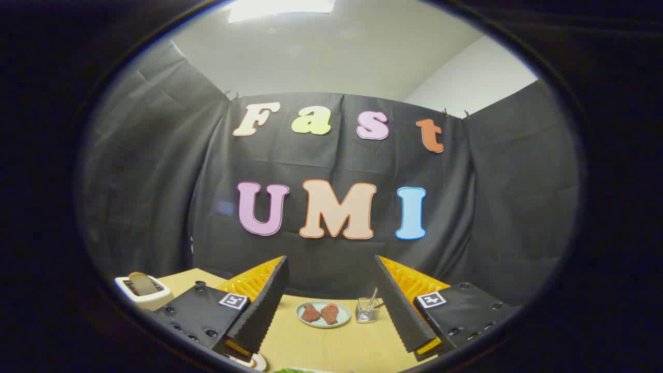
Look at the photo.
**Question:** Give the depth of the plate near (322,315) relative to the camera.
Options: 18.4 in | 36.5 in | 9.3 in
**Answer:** 18.4 in

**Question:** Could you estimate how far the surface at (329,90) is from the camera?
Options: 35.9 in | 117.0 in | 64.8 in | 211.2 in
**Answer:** 64.8 in

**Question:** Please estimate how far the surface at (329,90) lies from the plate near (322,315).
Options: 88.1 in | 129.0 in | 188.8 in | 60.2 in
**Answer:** 88.1 in

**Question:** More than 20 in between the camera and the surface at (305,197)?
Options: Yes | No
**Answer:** Yes

